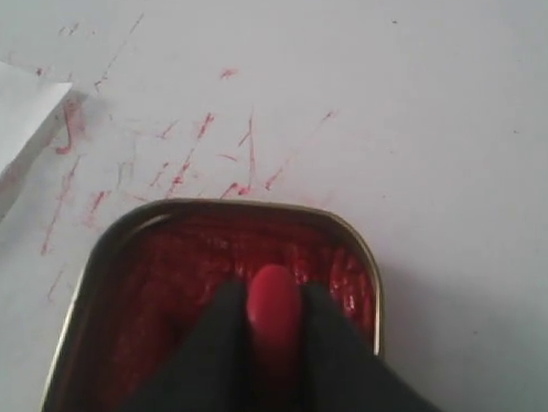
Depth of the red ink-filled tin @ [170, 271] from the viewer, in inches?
6 in
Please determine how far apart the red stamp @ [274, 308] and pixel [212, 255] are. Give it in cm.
6 cm
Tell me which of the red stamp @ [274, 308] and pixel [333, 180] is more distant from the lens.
Pixel [333, 180]
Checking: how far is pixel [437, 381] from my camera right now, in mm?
152 mm
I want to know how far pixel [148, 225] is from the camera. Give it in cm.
16 cm
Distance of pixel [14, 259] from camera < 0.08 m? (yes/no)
No
